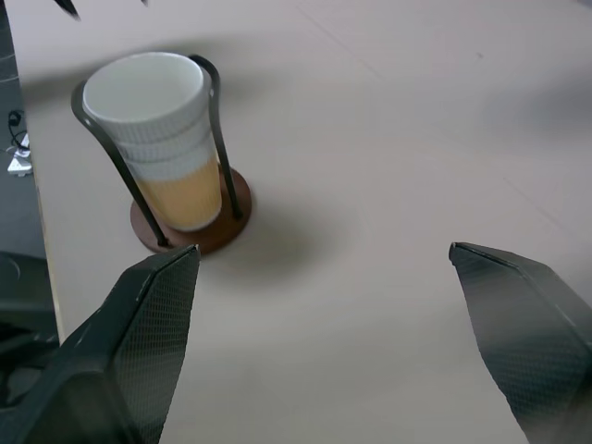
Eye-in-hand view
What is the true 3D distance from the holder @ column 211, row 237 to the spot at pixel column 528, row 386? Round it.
~0.26 metres.
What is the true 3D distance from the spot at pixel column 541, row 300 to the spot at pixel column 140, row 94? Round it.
~0.22 metres.
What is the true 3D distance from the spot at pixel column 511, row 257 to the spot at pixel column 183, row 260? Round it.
~0.08 metres.
